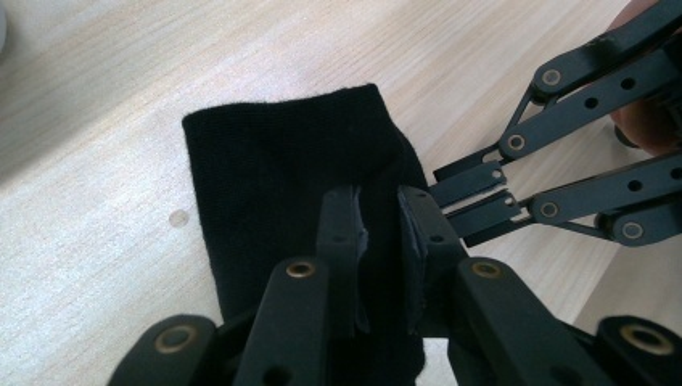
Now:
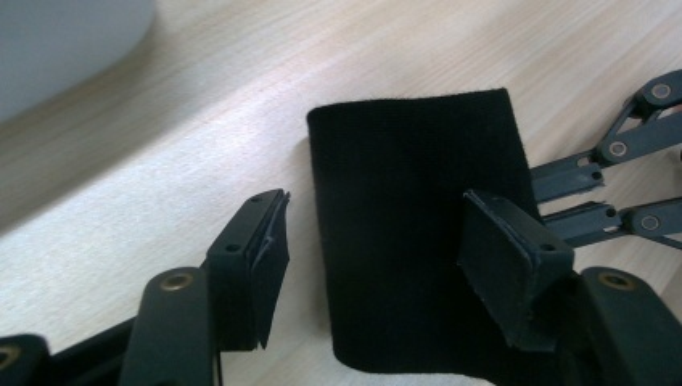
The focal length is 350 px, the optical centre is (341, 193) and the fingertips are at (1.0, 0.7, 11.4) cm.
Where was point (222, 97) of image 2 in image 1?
[102, 114]
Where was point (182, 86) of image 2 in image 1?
[54, 107]
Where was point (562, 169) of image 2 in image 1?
[468, 167]
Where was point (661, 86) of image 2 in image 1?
[552, 71]
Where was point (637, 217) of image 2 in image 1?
[536, 205]
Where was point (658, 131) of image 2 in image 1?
[553, 119]
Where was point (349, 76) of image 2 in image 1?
[247, 78]
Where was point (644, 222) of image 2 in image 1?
[543, 210]
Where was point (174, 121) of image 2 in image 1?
[49, 145]
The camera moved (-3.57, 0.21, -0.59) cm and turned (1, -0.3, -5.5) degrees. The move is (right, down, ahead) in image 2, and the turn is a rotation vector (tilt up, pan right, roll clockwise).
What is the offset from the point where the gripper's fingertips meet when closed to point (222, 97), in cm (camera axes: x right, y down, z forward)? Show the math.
Same point in image 1: (102, 114)
Lens distortion: small
Corrected for the turn = (102, 114) rotated by (-1, 0.3, 5.5) degrees = (114, 98)
Disparity in x = 114 − 222 = -108 px
Pixels from centre = 114 − 341 = -227 px
Depth = (focal length × move right − pixels from centre × move ahead) / disparity = (350 × (-3.57) − (-227) × (-0.59)) / (-108) = (-1249.5 − 133.93) / (-108) = -1383.43 / (-108) = 12.8 cm
Right of the camera = (x − centre x) × depth / focal length = (222 − 341) × 12.8 / 350 = -4.4 cm
Down from the camera = (y − centre y) × depth / focal length = (97 − 193) × 12.8 / 350 = -3.5 cm
Offset = (right, down, depth) − fingertips = (-4.4, -3.5, 12.8) − (1.0, 0.7, 11.4) = (-5.4, -4.2, 1.4) cm
Between the fingers? no
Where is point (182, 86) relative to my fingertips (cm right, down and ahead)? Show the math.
Same point in image 1: (54, 107)
Lens distortion: small
Corrected for the turn = (54, 107) rotated by (-1, 0.3, 5.5) degrees = (68, 87)
Disparity in x = 68 − 182 = -114 px
Pixels from centre = 68 − 341 = -273 px
Depth = (focal length × move right − pixels from centre × move ahead) / disparity = (350 × (-3.57) − (-273) × (-0.59)) / (-114) = (-1249.5 − 161.07) / (-114) = -1410.57 / (-114) = 12.4 cm
Right of the camera = (x − centre x) × depth / focal length = (182 − 341) × 12.4 / 350 = -5.6 cm
Down from the camera = (y − centre y) × depth / focal length = (86 − 193) × 12.4 / 350 = -3.8 cm
Offset = (right, down, depth) − fingertips = (-5.6, -3.8, 12.4) − (1.0, 0.7, 11.4) = (-6.6, -4.5, 1.0) cm
Between the fingers? no
